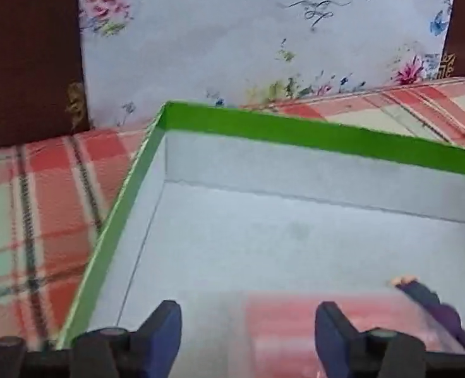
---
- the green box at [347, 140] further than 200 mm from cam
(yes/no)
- Yes.
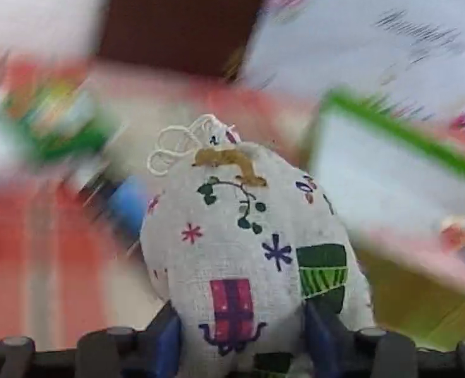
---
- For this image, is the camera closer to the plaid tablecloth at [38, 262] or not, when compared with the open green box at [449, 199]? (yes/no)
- Yes.
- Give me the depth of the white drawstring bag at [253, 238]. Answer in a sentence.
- It's roughly 142 mm from the lens.
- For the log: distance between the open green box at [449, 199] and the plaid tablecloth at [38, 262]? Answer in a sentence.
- I'd say 402 mm.
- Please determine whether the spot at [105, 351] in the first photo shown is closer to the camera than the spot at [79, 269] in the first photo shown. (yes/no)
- Yes.
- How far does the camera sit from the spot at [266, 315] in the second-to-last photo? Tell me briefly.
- Looks like 211 mm.
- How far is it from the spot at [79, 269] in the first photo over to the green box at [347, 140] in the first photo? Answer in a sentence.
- It's about 195 mm.
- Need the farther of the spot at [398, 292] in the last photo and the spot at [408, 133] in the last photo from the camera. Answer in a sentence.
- It's the spot at [408, 133] in the last photo.
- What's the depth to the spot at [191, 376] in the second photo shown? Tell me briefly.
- About 130 mm.
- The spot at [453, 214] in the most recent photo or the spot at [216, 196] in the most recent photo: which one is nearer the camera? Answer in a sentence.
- That would be the spot at [216, 196] in the most recent photo.
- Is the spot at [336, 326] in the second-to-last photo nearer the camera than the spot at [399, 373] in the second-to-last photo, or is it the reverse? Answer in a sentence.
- The nearer one is the spot at [399, 373] in the second-to-last photo.
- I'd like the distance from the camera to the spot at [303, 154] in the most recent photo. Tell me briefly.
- Close to 396 mm.
